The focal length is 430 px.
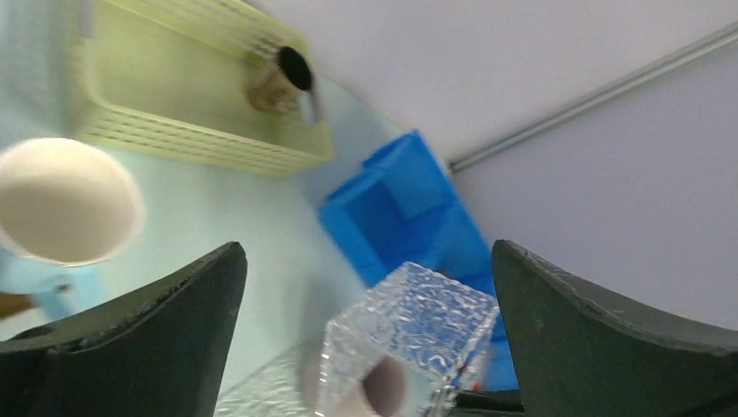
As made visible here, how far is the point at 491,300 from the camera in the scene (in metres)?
0.314

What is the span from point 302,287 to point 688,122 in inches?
31.26

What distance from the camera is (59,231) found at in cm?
28.9

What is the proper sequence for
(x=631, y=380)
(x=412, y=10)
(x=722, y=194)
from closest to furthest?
(x=631, y=380), (x=412, y=10), (x=722, y=194)

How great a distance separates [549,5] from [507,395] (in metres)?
0.662

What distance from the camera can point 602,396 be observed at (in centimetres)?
7.9

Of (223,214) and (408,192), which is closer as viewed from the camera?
(223,214)

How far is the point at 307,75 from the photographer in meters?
0.589

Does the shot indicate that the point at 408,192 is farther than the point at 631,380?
Yes

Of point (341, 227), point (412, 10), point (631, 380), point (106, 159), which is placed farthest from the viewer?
point (412, 10)

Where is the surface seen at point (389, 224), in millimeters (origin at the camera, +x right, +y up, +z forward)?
(36, -28, 762)

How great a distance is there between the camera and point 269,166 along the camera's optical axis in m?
0.538

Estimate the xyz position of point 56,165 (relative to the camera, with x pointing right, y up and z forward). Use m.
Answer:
(-0.202, 0.028, 0.273)

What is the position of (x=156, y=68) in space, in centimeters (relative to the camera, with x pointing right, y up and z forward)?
(-25.1, 16.6, 49.8)

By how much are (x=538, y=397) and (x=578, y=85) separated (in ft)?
3.072

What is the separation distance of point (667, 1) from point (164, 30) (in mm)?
810

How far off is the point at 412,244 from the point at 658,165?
538 millimetres

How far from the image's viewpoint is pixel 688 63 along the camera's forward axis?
0.829 meters

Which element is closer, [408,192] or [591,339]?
[591,339]

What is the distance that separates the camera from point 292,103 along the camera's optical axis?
0.612 metres

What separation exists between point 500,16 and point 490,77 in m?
0.149

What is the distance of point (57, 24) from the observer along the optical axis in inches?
16.79

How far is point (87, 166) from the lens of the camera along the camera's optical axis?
0.279 meters
